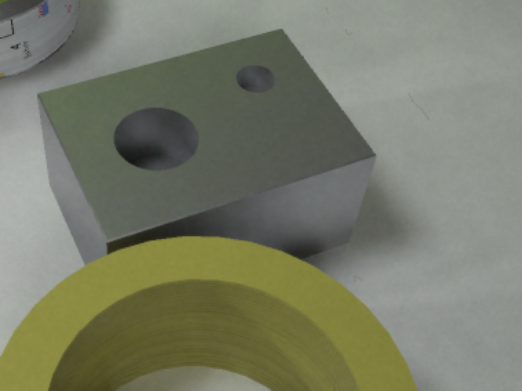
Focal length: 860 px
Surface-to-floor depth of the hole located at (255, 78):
0.9cm
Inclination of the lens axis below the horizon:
50°
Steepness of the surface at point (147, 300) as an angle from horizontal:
90°
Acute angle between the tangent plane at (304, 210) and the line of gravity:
0°
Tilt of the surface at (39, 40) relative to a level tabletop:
90°
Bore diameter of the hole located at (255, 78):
1.3cm
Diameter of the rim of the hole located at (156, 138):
2.6cm
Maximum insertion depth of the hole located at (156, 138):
2.1cm
